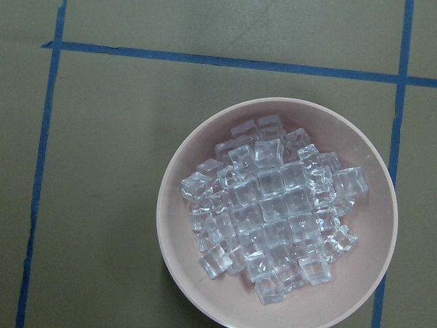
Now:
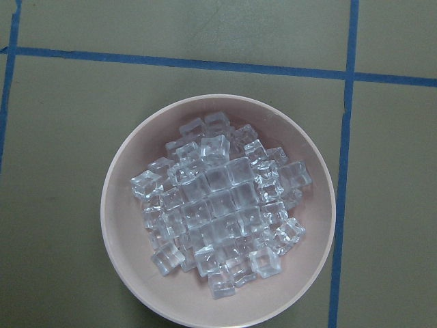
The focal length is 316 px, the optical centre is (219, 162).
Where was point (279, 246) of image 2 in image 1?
[329, 253]
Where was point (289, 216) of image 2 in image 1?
[341, 224]
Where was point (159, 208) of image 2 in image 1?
[207, 210]
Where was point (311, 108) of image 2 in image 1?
[360, 112]
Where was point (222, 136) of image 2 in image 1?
[278, 140]
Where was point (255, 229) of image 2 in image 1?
[307, 236]
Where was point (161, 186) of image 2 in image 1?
[211, 189]
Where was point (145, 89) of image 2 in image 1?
[191, 88]
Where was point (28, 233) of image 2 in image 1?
[70, 230]
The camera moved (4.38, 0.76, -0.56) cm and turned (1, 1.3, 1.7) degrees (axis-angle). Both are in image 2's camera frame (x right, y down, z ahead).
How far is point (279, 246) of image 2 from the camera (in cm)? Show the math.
In image 1: (329, 253)
Lens distortion: small
Corrected for the turn = (329, 253) rotated by (-1, -1.3, -1.7) degrees = (324, 255)
Shift in x = 324 - 279 = 45 px
Pixels from centre = 324 - 219 = 105 px
Depth = (focal length × move right - pixels from centre × move ahead) / shift = (316 × 4.38 - 105 × (-0.56)) / 45 = (1384.08 - (-58.8)) / 45 = 1442.88 / 45 = 32.1 cm
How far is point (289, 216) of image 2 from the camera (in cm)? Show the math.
In image 1: (341, 224)
Lens distortion: small
Corrected for the turn = (341, 224) rotated by (-1, -1.3, -1.7) degrees = (335, 226)
Shift in x = 335 - 289 = 46 px
Pixels from centre = 335 - 219 = 116 px
Depth = (focal length × move right - pixels from centre × move ahead) / shift = (316 × 4.38 - 116 × (-0.56)) / 46 = (1384.08 - (-64.96)) / 46 = 1449.04 / 46 = 31.5 cm
